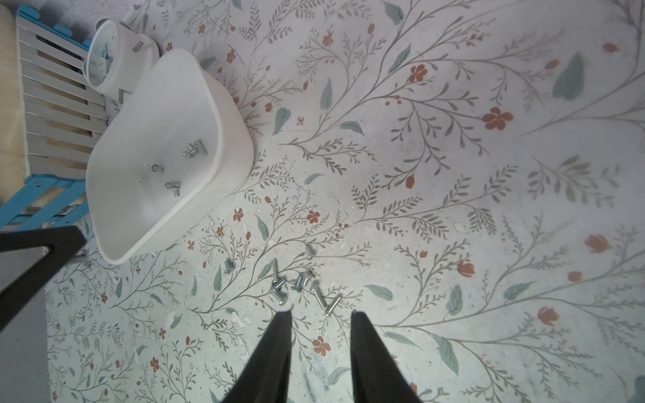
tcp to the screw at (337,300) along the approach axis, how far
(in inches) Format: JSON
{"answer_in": 3.8}
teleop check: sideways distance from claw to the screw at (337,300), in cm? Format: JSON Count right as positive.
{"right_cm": 1.6}
